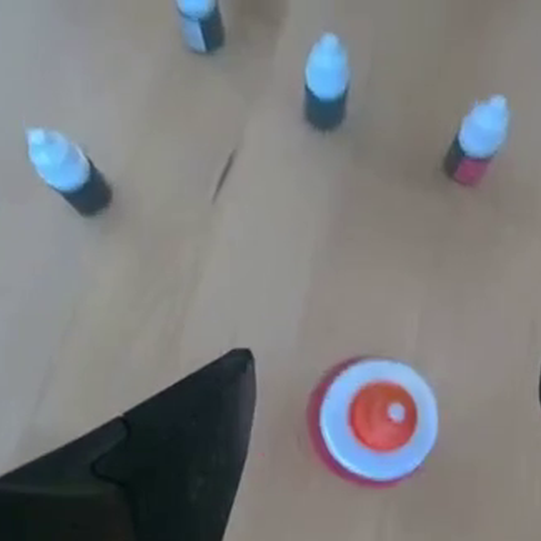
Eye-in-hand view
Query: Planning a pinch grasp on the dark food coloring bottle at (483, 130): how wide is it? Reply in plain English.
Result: It's about 0.017 meters across.
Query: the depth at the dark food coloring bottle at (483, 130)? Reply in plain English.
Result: Roughly 0.212 meters.
